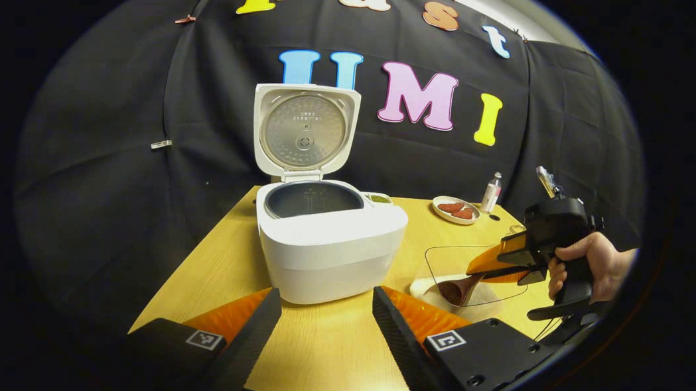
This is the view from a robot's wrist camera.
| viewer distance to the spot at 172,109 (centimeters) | 57.8 |
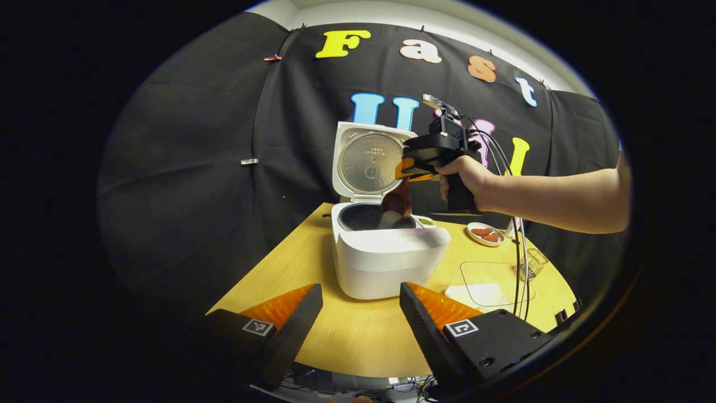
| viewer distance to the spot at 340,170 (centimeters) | 48.9 |
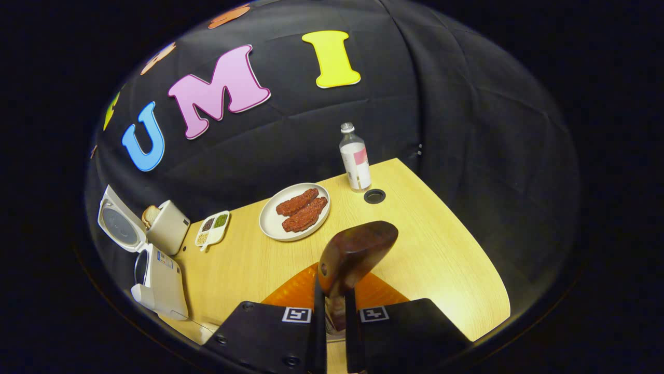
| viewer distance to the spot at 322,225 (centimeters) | 38.1 |
